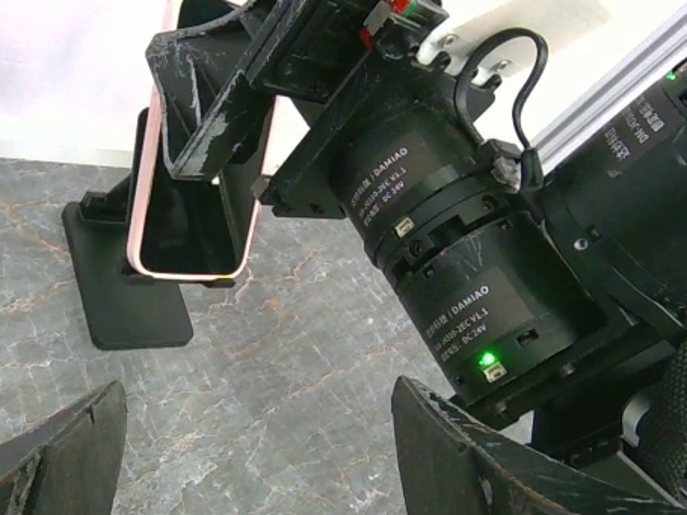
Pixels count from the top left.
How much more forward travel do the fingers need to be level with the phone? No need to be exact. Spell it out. Seventeen centimetres.
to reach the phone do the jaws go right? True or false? False.
